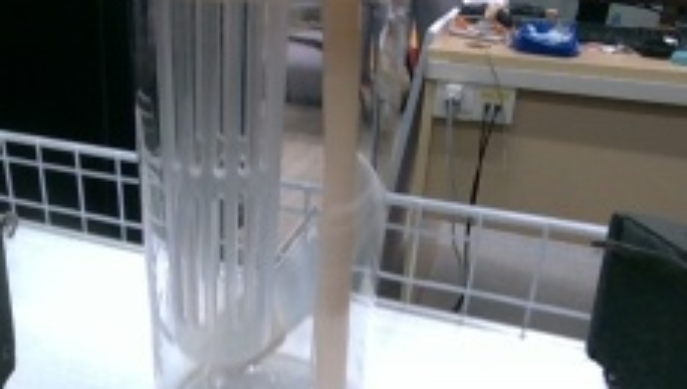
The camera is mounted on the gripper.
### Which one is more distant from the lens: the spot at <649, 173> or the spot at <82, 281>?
The spot at <649, 173>

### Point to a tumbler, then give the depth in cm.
<263, 218>, 16.6 cm

